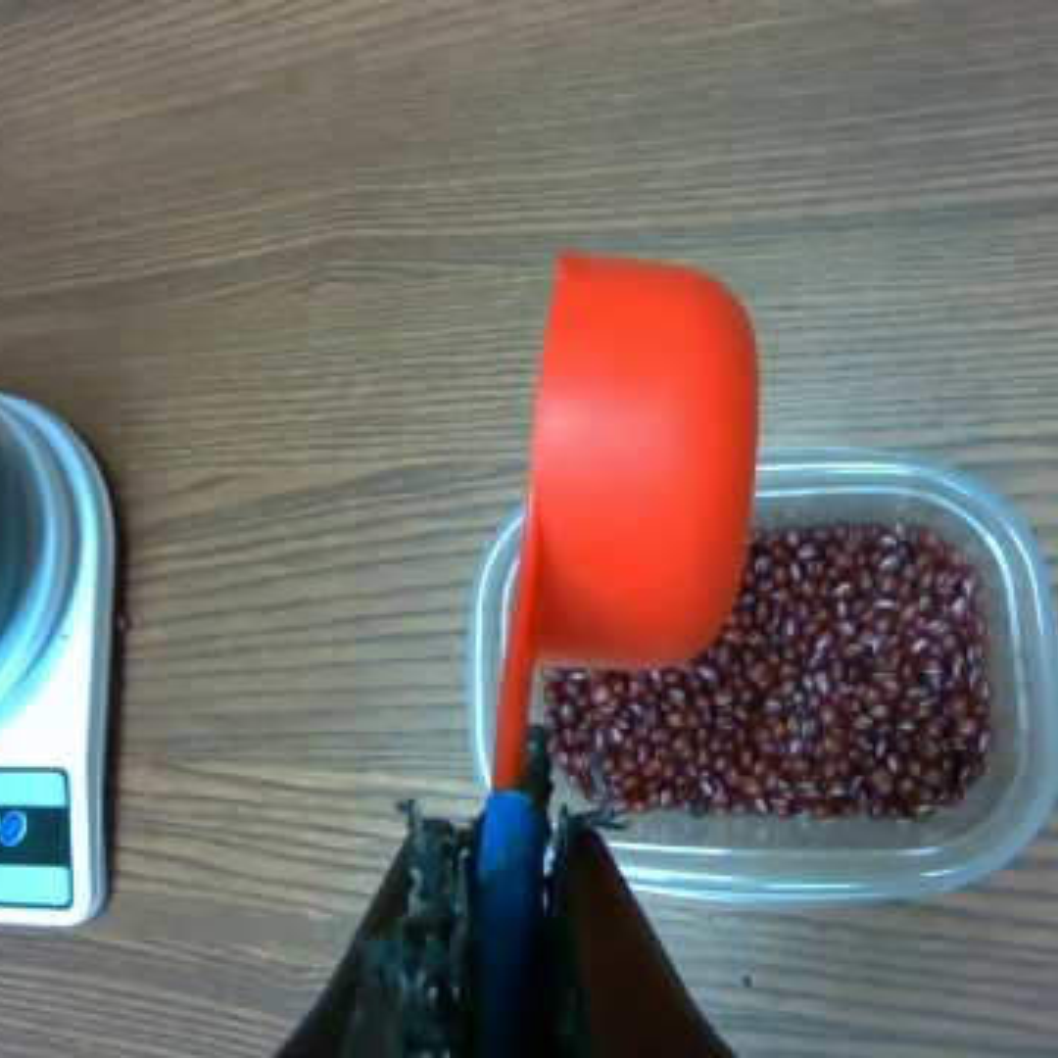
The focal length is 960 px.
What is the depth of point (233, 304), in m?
0.416
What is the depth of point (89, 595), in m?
0.385
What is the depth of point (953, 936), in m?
0.301
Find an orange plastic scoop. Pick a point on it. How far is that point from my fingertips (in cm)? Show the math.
Where the fingertips would meet: at (534, 875), depth ≈ 9.5 cm
Orange plastic scoop: at (645, 436), depth ≈ 11.9 cm
Forward = object depth − fingertip depth = 11.9 − 9.5 = 2.4 cm
Right of the fingertips ≈ 1.4 cm
Down from the fingertips ≈ -4.6 cm
Total distance = √(forward² + right² + down²) = √(2.4² + 1.4² + (-4.6)²) = 5.4 cm
